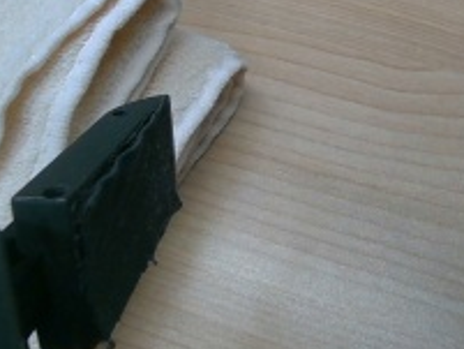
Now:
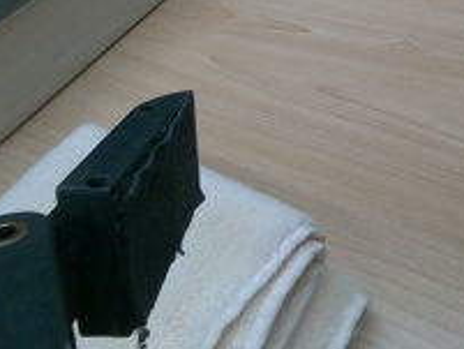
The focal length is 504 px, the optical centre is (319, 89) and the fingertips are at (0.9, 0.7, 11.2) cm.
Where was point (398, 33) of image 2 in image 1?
out of view
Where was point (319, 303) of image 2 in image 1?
[174, 65]
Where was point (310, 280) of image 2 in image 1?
[160, 31]
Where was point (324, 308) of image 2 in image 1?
[181, 69]
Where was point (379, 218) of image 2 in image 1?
out of view
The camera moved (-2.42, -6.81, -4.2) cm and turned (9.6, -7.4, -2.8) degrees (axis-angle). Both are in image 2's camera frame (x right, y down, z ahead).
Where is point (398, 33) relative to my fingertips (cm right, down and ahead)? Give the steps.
Match in image 1: out of view, so can't triangulate
Estimated depth ≈ 35.9 cm
Right of the camera = (x - centre x) · depth / focal length = (398 - 319) · 35.9 / 504 = 5.6 cm
Down from the camera = (y - centre y) · depth / focal length = (33 - 89) · 35.9 / 504 = -4.0 cm
From the fingertips = (right, down, depth) - fingertips = (5.6, -4.0, 35.9) - (0.9, 0.7, 11.2) = (4.7, -4.7, 24.7) cm
Is that point where the fingertips would close? no
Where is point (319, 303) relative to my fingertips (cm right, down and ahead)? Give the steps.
Match in image 1: (174, 65)
Lens distortion: small
Corrected for the turn = (174, 65) rotated by (-9.6, 7.4, 2.8) degrees = (241, 144)
Parallax in y = 144 - 303 = -159 px
Pixels from centre = 144 - 89 = 55 px
Depth = (focal length · move down - pixels from centre · move ahead) / parallax = (504 · (-6.81) - 55 · (-4.2)) / (-159) = (-3432.24 - (-231)) / (-159) = -3201.24 / (-159) = 20.1 cm
Right of the camera = (x - centre x) · depth / focal length = (319 - 319) · 20.1 / 504 = 0.0 cm
Down from the camera = (y - centre y) · depth / focal length = (303 - 89) · 20.1 / 504 = 8.5 cm
From the fingertips = (right, down, depth) - fingertips = (0.0, 8.5, 20.1) - (0.9, 0.7, 11.2) = (-0.9, 7.8, 8.9) cm
Is that point where the fingertips would close? no
